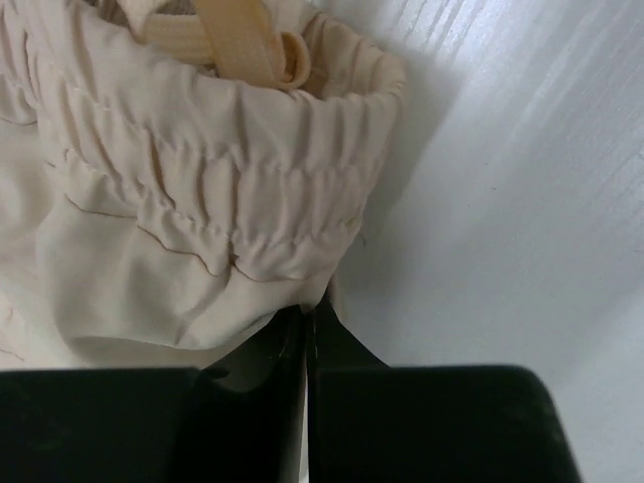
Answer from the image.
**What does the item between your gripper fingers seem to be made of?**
It seems to be made of soft woven fabric with elastic gathering.

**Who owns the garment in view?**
Can't tell from the photo.

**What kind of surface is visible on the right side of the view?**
It is a smooth, slightly shiny, pale white or grey surface.

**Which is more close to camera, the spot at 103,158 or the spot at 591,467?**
The spot at 103,158, by the look of it.

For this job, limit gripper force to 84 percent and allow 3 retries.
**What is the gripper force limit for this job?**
84 percent

